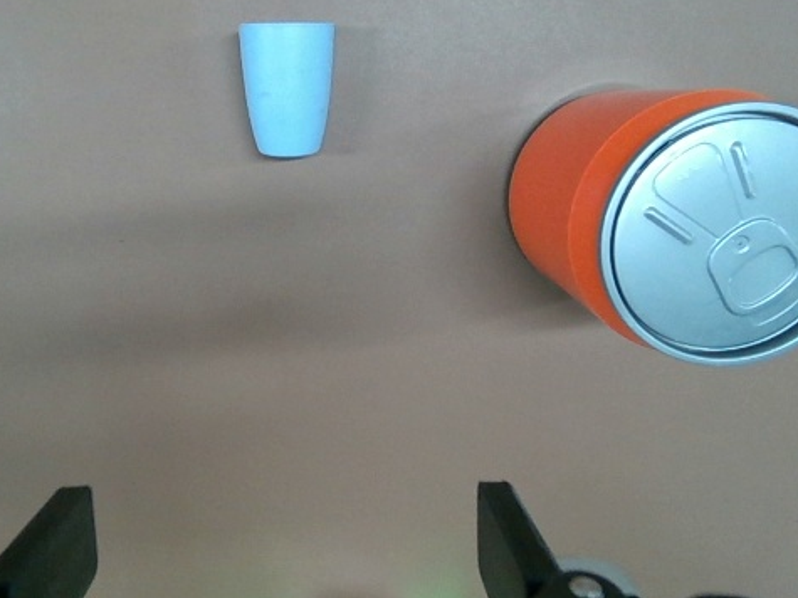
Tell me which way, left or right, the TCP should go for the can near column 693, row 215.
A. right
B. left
A

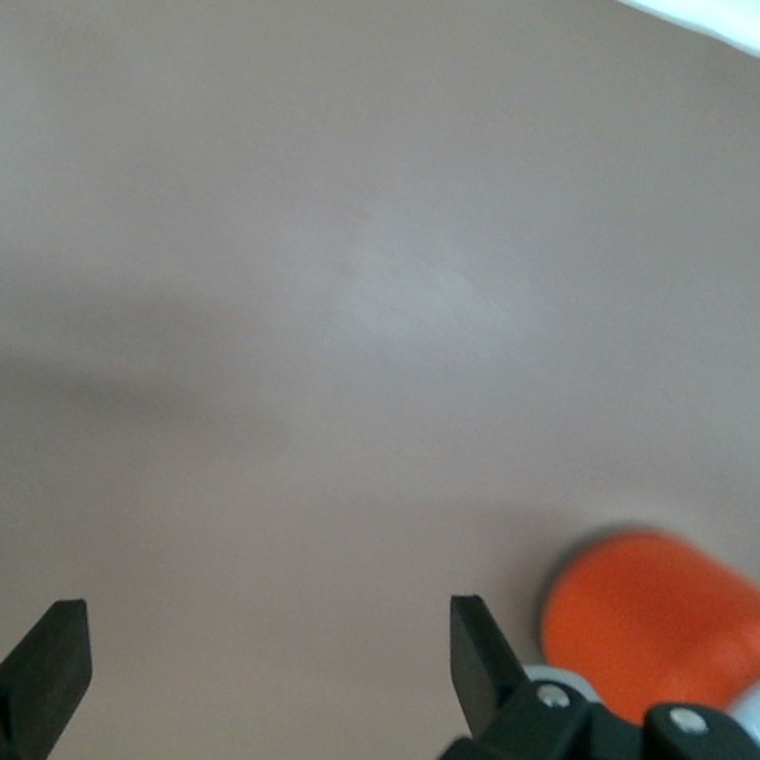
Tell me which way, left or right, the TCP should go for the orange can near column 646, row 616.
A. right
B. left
A

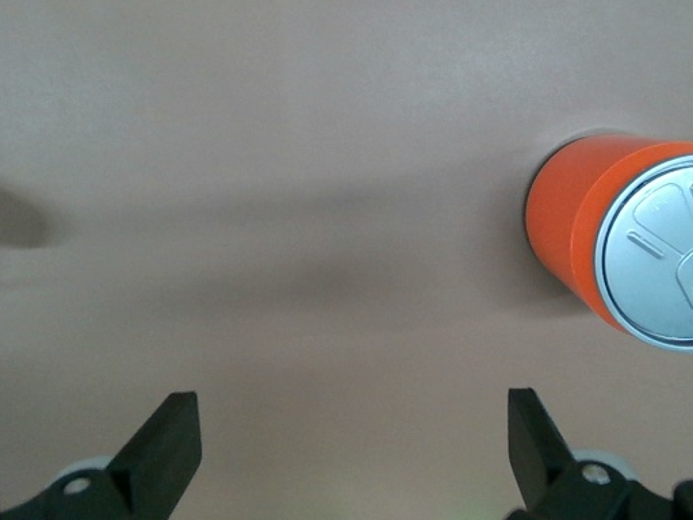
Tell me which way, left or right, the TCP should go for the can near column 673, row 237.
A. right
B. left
A

